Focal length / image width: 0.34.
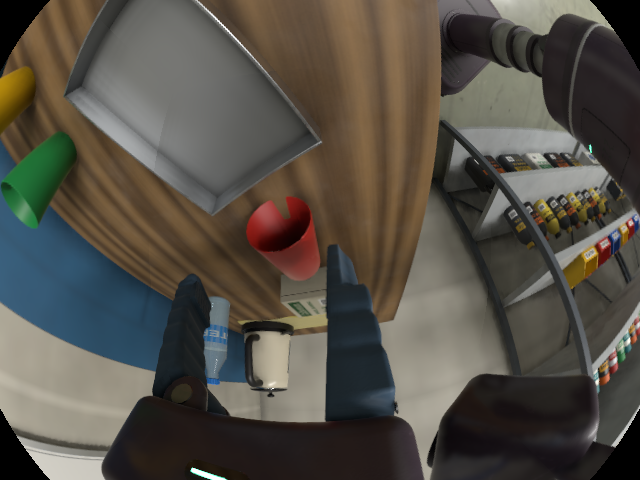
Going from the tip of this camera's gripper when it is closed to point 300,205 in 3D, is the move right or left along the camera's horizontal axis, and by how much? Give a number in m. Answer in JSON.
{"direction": "left", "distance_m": 0.031}

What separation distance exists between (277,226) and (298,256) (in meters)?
0.068

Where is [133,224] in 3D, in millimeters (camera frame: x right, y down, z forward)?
(-282, -23, 244)

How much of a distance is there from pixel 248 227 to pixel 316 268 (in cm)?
10.6

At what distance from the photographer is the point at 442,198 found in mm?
1179

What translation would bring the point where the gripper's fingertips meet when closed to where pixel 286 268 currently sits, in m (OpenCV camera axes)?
(-0.047, 0.012, 0.055)

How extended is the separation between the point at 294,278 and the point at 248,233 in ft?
0.302

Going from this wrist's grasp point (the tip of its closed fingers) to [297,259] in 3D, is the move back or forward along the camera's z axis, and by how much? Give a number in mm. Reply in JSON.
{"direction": "forward", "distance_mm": 40}

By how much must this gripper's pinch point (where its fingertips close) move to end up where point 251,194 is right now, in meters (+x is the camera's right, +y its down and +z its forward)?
(-0.086, -0.073, 0.042)

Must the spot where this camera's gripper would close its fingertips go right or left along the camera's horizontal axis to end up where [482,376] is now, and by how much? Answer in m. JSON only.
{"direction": "right", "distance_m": 0.060}

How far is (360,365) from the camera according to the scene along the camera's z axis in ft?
0.211

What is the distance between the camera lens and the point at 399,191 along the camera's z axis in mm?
249

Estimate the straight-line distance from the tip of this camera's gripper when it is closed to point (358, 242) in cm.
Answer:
14.6

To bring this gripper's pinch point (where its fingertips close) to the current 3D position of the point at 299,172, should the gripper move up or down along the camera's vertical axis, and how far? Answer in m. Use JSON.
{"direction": "up", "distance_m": 0.091}

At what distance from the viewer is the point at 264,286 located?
427mm

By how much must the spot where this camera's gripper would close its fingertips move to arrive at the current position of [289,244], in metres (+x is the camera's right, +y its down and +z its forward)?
(-0.052, -0.015, 0.118)

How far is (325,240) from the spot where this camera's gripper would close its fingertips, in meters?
0.126

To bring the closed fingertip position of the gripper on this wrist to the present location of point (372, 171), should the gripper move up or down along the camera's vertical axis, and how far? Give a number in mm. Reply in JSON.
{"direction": "up", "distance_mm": 95}

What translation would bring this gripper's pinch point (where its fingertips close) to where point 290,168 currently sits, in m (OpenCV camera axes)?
(-0.039, -0.094, 0.020)

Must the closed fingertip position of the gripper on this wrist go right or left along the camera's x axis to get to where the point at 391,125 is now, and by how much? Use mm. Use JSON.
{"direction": "right", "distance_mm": 59}
